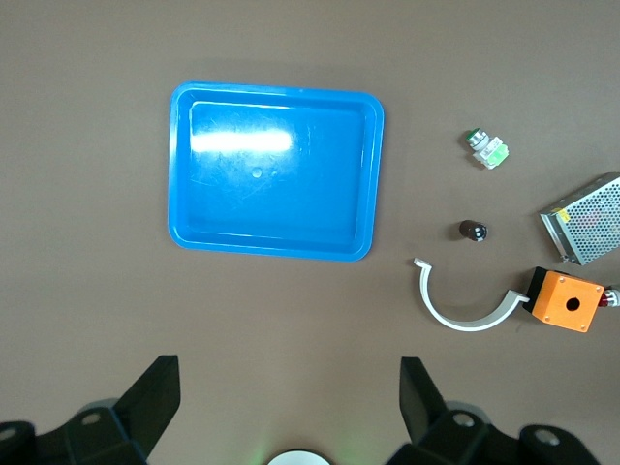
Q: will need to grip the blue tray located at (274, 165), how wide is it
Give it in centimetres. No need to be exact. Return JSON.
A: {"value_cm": 33}
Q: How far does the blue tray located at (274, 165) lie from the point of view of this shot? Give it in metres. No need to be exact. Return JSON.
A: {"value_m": 0.62}
